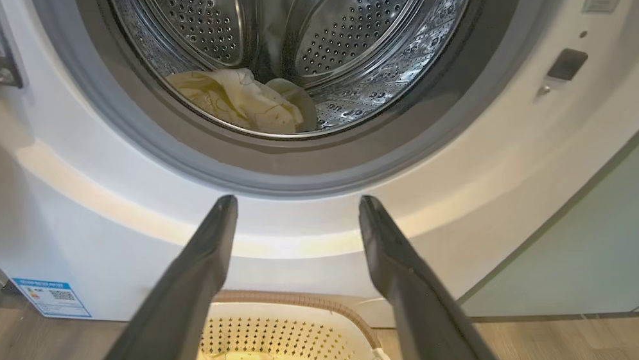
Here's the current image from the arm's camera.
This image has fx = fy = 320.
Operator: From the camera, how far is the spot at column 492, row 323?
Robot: 63.7 centimetres
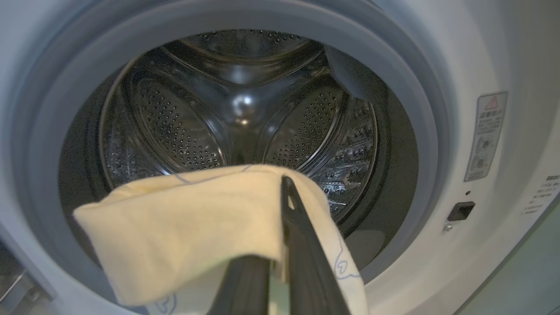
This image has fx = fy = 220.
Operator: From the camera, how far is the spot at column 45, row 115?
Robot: 12.0 centimetres
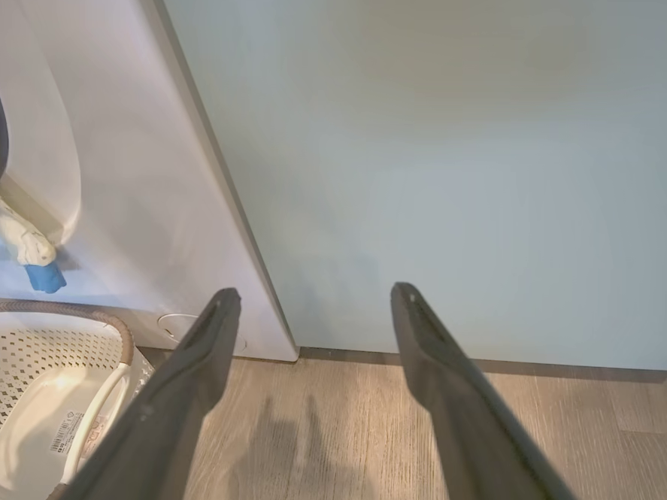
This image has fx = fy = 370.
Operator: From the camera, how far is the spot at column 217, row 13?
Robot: 16.3 centimetres
